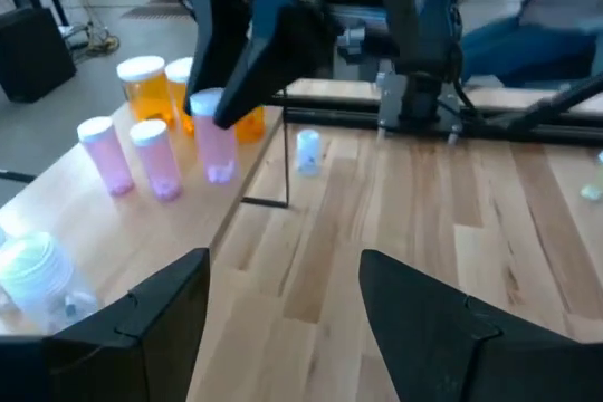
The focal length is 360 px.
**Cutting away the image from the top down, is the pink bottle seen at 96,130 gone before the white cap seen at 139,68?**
no

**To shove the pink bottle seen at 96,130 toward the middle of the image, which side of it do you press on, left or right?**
left

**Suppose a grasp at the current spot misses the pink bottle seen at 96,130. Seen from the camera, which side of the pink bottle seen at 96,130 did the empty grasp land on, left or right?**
right

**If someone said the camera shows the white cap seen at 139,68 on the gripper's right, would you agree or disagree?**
disagree

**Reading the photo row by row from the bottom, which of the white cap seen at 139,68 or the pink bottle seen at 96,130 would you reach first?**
the pink bottle

